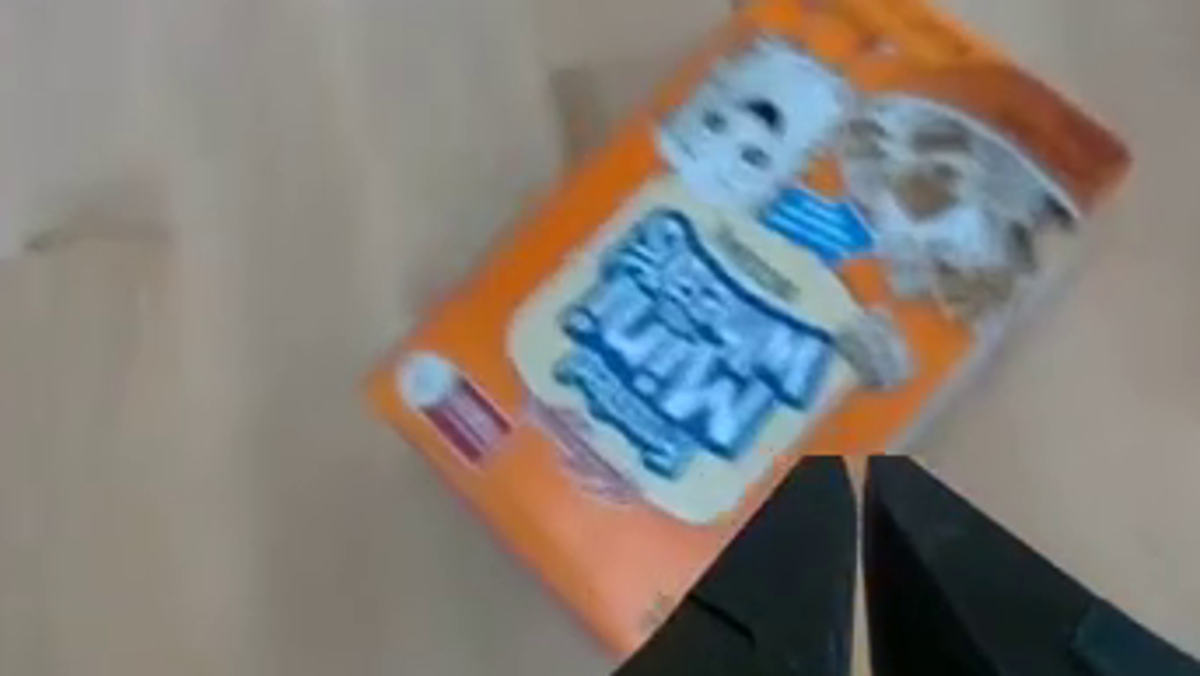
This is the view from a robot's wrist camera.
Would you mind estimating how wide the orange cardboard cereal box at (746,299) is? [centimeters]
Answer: 7.2
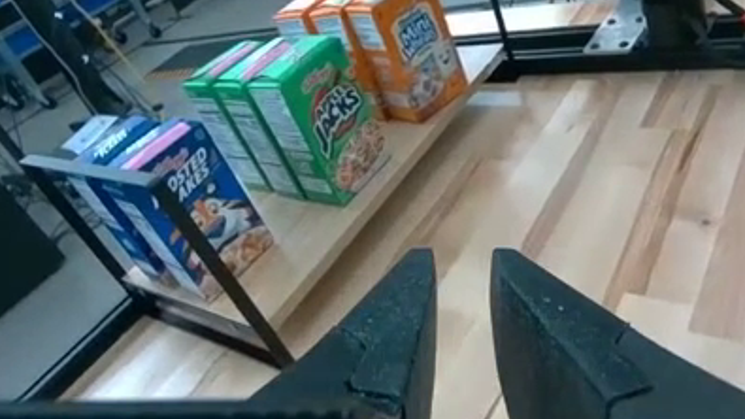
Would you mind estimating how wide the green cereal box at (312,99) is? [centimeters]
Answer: 8.1
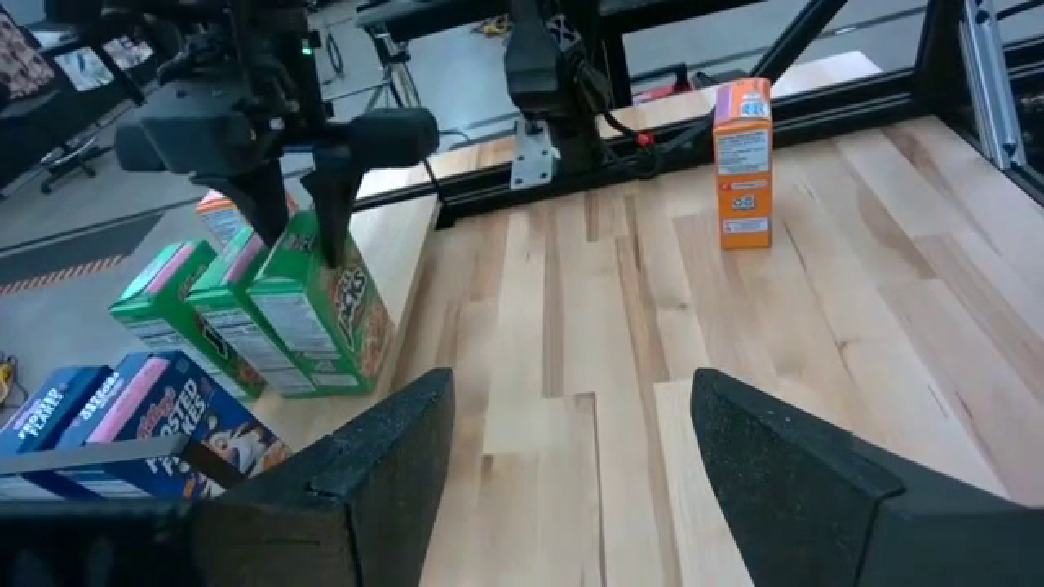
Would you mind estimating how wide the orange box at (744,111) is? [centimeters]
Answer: 4.0
